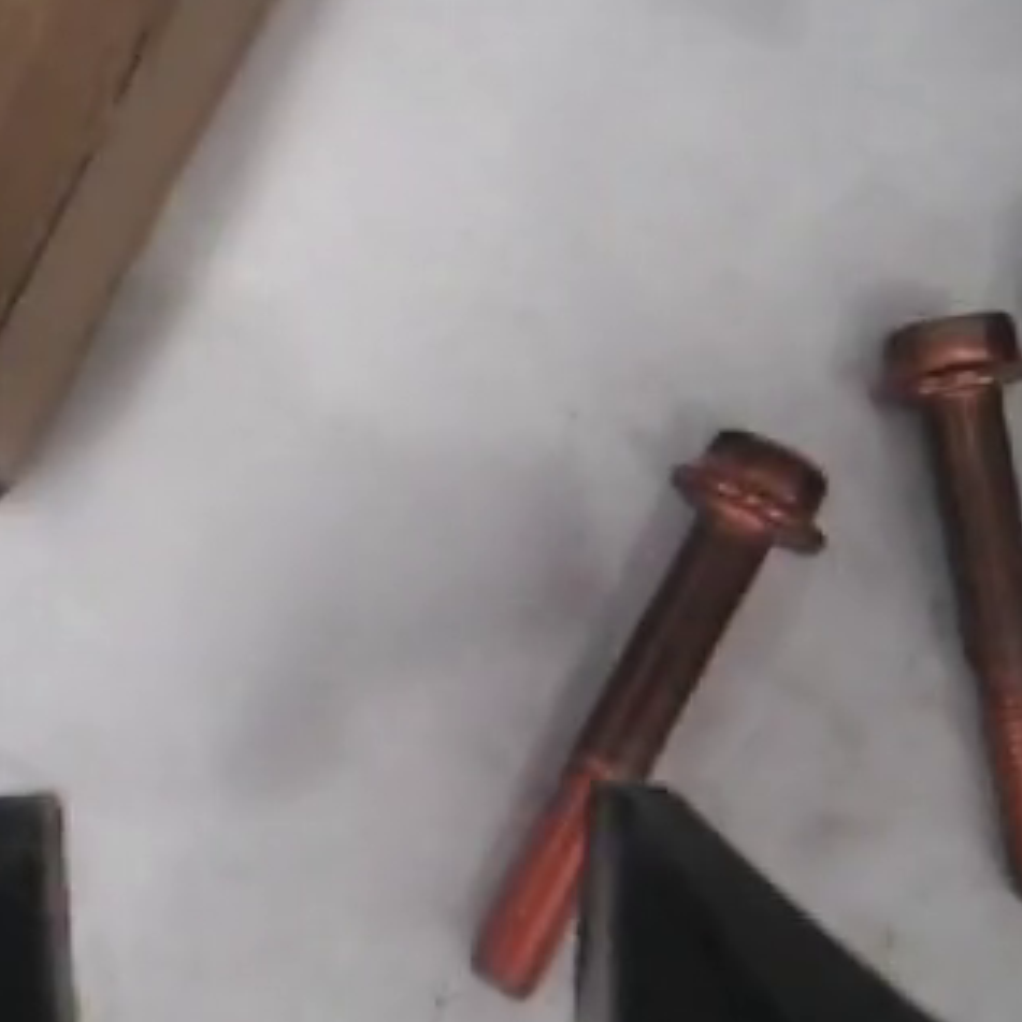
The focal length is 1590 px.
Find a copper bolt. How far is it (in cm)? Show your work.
Pixel: (752, 491)
Opposite edges: (486, 915), (787, 449)
Size in pixels = sqrt((787 - 486)^2 + (915 - 449)^2) = 555 px
Physical size ≈ 6.9 cm
Distance = focal length * physical size / size in pixels = 1590 * 6.9 / 555 = 19.8 cm
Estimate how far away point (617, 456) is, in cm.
21.2
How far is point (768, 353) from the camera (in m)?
0.215
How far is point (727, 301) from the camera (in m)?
0.216
